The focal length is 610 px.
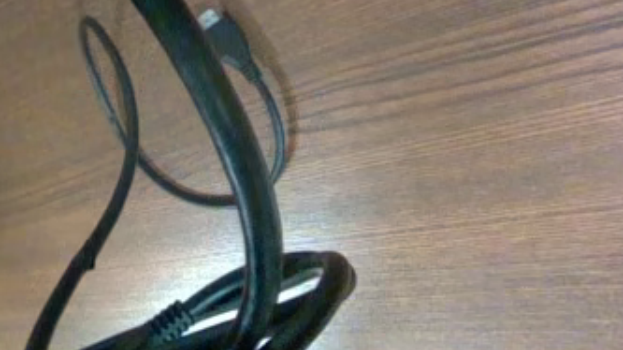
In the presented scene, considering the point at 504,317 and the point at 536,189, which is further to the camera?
the point at 504,317

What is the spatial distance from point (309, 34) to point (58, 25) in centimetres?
20.3

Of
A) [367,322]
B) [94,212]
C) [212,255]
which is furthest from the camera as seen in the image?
[94,212]

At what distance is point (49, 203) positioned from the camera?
506 mm

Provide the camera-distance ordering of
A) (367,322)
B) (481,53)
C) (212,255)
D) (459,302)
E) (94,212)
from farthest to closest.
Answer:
1. (94,212)
2. (212,255)
3. (367,322)
4. (459,302)
5. (481,53)

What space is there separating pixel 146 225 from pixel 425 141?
228 mm

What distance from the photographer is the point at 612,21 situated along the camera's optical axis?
30.1 cm

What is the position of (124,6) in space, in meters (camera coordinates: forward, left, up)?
(0.403, 0.128, 0.116)

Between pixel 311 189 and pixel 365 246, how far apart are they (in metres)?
0.05

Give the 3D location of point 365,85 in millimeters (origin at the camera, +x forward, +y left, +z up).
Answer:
(357, -29, 51)

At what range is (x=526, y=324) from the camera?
370mm

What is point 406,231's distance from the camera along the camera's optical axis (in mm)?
379

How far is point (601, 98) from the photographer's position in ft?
1.03

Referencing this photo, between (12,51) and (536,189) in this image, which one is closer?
(536,189)

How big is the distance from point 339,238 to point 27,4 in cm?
29.4

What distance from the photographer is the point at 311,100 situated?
1.224ft

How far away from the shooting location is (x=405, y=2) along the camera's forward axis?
33.2 cm

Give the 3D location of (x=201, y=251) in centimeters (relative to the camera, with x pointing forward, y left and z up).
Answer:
(45.1, 8.4, -5.8)

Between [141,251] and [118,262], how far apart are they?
3.2 cm

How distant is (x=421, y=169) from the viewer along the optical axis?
36.2 cm

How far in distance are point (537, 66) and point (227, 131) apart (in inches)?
9.69

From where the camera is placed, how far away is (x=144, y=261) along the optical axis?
48.1 centimetres

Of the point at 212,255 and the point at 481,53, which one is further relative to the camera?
the point at 212,255
